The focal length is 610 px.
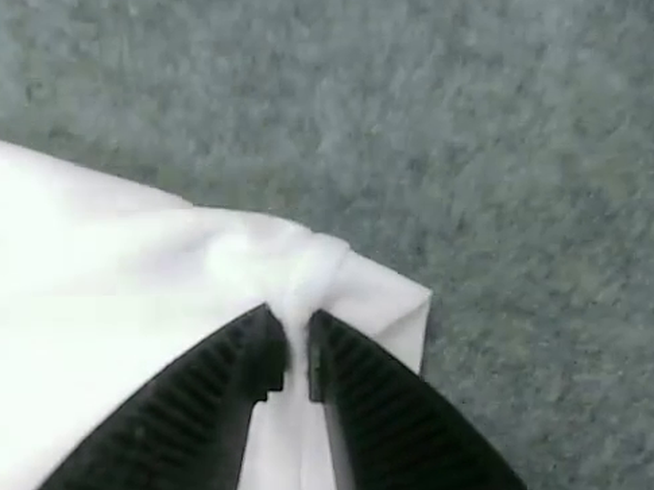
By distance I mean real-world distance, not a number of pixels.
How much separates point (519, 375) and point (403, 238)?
0.047 metres

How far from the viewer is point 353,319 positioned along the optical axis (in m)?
0.140

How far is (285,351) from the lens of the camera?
13.0 cm

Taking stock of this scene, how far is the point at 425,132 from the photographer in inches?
5.45

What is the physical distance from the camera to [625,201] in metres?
0.147

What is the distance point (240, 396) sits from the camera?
0.108 m

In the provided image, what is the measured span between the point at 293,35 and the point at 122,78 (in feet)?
0.122

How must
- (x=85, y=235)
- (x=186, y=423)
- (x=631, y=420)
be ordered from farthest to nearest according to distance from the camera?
(x=631, y=420), (x=85, y=235), (x=186, y=423)

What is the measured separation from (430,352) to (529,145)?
0.054m

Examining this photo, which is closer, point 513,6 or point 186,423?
point 186,423

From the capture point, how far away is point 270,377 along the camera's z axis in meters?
0.126

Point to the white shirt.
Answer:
(306, 267)

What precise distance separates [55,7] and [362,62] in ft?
0.209

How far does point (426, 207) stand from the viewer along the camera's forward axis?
14.2cm

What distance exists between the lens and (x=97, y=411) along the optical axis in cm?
13.8

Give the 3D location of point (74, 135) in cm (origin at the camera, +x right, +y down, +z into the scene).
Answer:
(-5.3, -2.3, 13.0)

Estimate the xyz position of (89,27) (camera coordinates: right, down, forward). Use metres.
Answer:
(-0.049, -0.044, 0.126)

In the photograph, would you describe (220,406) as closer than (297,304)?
Yes
